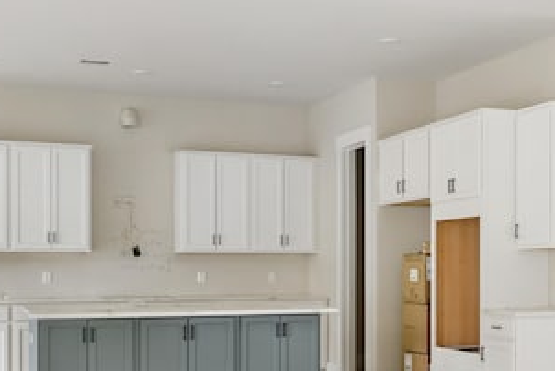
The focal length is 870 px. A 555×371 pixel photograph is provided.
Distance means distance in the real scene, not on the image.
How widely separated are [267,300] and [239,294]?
0.30 metres

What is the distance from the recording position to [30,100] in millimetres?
8902

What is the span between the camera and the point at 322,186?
9.28 metres

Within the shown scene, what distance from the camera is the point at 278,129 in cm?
968

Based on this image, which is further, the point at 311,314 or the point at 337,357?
the point at 337,357

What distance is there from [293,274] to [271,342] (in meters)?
3.12

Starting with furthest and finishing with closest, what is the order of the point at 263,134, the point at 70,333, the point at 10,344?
the point at 263,134, the point at 10,344, the point at 70,333

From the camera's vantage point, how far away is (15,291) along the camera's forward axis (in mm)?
8635

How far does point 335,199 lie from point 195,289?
5.80 feet

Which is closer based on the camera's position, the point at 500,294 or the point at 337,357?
the point at 500,294

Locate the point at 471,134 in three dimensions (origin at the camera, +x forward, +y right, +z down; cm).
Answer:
(641, 144, -38)

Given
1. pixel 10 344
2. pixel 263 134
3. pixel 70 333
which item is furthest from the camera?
pixel 263 134

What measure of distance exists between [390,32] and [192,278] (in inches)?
151

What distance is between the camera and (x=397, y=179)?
7.55m

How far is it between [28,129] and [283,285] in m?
3.05

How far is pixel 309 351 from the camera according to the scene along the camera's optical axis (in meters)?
6.58

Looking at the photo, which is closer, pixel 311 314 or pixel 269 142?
pixel 311 314

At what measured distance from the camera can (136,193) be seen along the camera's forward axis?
9.14 meters

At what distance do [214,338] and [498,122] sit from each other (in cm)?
261

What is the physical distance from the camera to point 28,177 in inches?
334

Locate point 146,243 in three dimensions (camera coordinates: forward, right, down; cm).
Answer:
(912, -135, 61)

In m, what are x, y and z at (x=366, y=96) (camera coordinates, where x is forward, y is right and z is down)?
(8.25, 0.84, -0.83)

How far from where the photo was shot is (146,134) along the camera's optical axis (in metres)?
9.23
